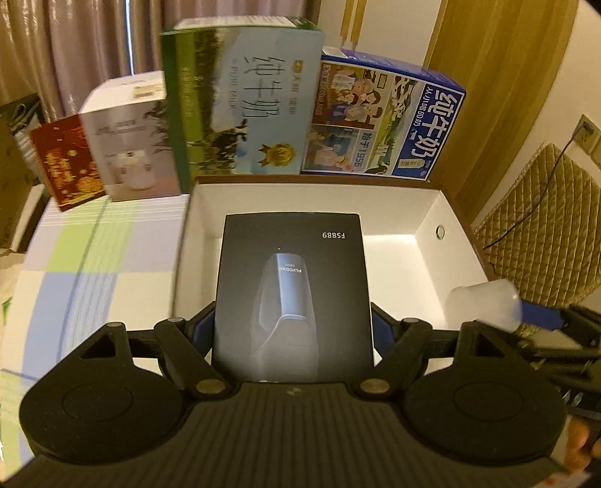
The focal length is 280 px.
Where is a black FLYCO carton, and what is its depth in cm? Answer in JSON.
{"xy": [293, 315], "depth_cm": 12.4}
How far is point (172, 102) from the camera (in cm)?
31.2
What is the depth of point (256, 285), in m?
0.134
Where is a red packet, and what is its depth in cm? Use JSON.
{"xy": [71, 176], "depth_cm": 35.5}
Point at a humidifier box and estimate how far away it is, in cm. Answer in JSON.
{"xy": [124, 114], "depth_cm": 30.4}
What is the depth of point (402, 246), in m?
0.429
